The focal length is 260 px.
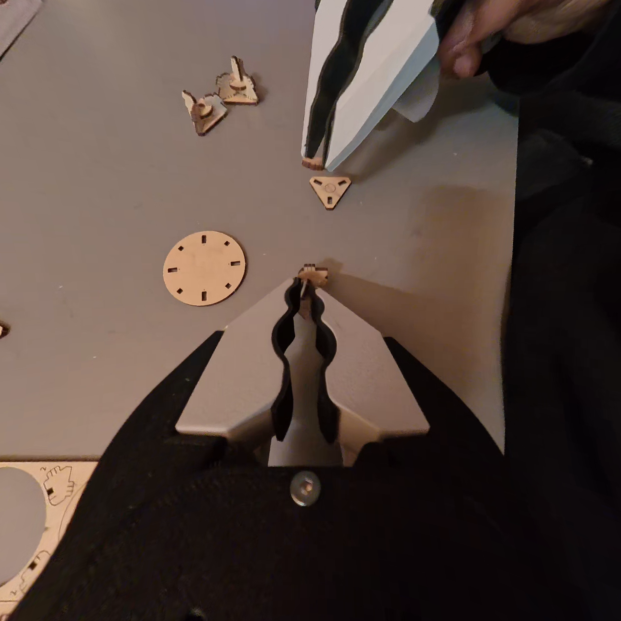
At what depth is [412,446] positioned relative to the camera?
6.1 cm

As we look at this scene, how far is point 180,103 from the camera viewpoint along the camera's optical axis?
213mm

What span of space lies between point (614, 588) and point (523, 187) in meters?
0.23

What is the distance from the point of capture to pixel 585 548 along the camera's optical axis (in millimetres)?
105

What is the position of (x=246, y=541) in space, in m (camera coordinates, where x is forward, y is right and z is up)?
(0.043, -0.011, -0.039)

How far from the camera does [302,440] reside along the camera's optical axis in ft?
0.47

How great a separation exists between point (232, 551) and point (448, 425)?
2.12 inches

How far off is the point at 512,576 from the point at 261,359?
2.73 inches

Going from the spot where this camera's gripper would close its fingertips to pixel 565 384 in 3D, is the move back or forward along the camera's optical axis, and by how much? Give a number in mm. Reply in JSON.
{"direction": "back", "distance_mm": 29}

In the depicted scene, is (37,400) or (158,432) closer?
(158,432)

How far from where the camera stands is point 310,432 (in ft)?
0.47

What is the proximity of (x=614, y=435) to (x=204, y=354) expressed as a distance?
159mm

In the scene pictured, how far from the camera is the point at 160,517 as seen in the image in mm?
46

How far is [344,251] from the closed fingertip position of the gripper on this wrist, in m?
0.04

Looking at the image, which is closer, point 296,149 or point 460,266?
point 460,266

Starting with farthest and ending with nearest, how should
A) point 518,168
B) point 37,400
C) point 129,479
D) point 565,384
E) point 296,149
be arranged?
point 518,168 > point 296,149 > point 37,400 > point 565,384 > point 129,479

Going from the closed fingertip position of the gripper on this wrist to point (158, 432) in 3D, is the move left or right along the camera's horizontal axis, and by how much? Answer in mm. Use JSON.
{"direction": "left", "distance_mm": 37}

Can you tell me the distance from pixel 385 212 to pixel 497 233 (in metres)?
0.08

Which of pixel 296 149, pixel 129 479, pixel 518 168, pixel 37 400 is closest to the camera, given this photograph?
pixel 129 479

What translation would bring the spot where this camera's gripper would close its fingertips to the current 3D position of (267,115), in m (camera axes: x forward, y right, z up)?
(0.056, -0.035, 0.142)

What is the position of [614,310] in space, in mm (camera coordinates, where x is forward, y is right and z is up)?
(118, 137, 0)

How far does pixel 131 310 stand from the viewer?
6.47 inches

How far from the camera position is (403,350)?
89 millimetres

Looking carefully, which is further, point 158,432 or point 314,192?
point 314,192

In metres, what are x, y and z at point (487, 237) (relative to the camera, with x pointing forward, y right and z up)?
(0.177, 0.120, 0.049)

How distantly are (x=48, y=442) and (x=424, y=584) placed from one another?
0.19 meters

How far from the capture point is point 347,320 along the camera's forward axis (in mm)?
103
